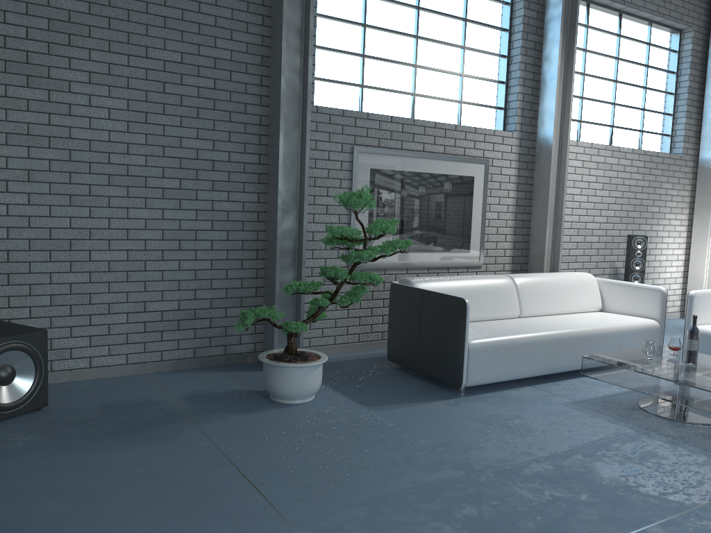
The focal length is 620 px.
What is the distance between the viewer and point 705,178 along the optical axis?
7.37m

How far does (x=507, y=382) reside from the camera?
448 centimetres

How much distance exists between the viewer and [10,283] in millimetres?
3843

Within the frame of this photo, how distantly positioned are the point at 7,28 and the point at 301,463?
309 centimetres

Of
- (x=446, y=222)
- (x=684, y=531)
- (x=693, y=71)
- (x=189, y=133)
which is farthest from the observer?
(x=693, y=71)

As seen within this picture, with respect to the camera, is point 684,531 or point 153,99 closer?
point 684,531

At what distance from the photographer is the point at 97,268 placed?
4100 mm

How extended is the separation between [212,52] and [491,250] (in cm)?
313

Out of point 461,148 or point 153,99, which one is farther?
point 461,148

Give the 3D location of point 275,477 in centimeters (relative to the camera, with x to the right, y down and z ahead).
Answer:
(-36, 95, 276)

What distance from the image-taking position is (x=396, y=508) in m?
2.53

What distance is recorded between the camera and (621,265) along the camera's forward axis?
7020 mm

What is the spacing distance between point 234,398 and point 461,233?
2.77 meters

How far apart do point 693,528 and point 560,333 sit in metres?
2.14

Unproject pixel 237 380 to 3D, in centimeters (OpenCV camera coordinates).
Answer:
(-81, 79, 425)

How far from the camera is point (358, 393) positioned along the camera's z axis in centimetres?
406

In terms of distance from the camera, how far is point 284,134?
4467 mm

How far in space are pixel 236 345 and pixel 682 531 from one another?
10.4 ft

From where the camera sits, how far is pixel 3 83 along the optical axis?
3.71 meters

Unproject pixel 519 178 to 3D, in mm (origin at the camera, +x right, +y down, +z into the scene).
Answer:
(1603, -868, 6036)

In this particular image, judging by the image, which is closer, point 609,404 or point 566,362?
point 609,404

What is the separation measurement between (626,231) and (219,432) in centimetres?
548

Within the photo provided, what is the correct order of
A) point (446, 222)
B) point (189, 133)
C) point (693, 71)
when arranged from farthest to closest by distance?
1. point (693, 71)
2. point (446, 222)
3. point (189, 133)
